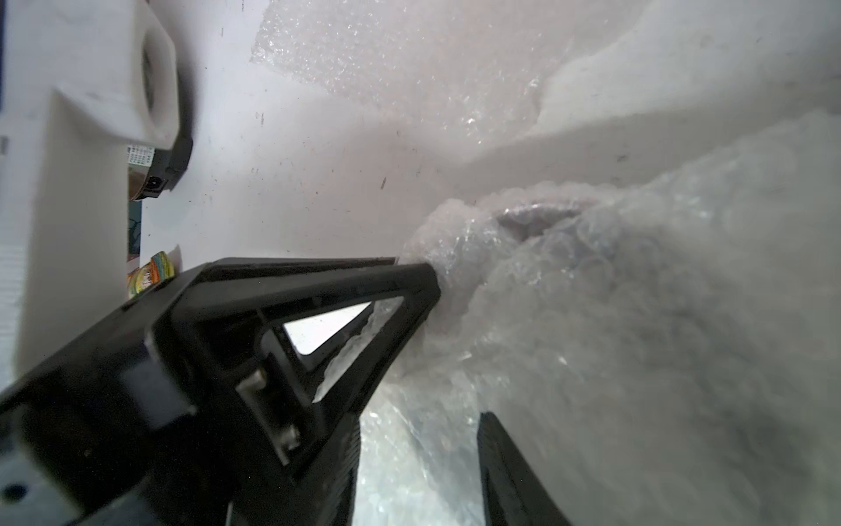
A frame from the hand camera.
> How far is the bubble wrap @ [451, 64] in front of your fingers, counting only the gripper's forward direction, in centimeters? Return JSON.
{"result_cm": 14.1}
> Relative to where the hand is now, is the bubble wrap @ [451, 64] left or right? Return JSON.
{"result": "right"}
